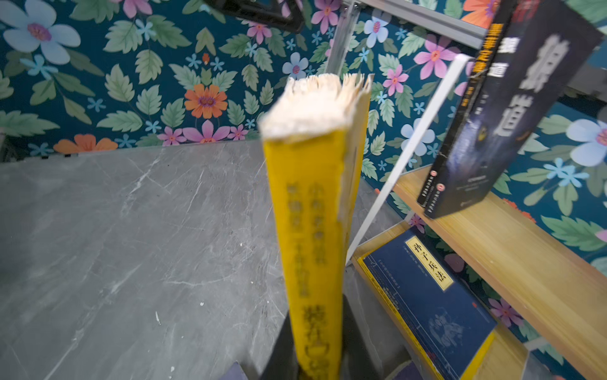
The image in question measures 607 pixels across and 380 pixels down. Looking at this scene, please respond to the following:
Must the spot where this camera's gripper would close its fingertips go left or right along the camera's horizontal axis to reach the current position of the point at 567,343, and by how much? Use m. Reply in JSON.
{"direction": "right", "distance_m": 0.228}

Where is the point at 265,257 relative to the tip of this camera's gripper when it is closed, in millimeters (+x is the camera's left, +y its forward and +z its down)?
(93, 294, 76)

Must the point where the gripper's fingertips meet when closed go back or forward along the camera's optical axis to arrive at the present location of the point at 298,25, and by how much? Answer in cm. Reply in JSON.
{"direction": "forward", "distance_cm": 11.5}

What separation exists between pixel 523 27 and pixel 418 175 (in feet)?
0.640

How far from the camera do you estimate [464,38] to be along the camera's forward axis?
414 mm

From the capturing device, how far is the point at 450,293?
0.358m

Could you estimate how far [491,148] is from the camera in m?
0.254

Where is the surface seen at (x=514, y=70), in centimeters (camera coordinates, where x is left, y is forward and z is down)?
(-18.0, 19.6, -9.7)

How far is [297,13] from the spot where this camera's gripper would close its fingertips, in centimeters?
22.8

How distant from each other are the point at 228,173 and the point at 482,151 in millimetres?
479

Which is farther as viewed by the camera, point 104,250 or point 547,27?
point 104,250

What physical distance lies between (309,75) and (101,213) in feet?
2.001

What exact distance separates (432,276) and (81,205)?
1.976 ft

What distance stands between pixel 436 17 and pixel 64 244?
0.748 meters

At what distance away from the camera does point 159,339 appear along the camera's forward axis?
269 mm

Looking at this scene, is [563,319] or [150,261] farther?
[150,261]

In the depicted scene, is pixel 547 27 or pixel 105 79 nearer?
pixel 547 27

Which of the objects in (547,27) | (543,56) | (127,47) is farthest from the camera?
(127,47)

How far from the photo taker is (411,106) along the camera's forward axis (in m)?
0.550

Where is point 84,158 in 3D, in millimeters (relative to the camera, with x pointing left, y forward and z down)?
(457, 419, -45)

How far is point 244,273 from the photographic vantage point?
1.172 feet

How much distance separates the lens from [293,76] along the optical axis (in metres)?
0.668

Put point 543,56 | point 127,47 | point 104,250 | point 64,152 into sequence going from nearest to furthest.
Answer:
point 543,56 → point 104,250 → point 127,47 → point 64,152

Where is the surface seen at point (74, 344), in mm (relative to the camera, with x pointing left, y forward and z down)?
(278, 245, 173)

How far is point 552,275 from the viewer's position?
258 millimetres

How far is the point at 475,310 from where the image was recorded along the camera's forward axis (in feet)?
1.136

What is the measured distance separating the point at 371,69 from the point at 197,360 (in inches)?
27.25
